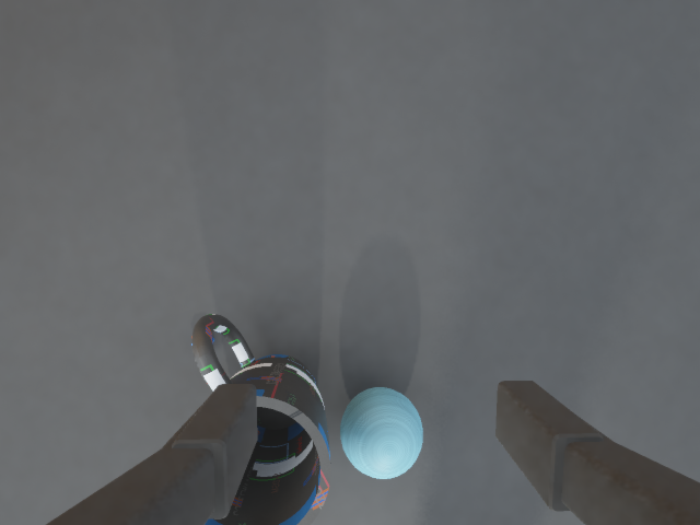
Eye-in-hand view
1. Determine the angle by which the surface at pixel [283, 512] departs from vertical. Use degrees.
About 1°
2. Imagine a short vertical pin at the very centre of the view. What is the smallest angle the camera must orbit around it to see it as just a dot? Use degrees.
About 5°
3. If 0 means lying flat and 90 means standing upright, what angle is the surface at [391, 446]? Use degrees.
About 8°
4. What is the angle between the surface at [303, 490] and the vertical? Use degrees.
About 1°
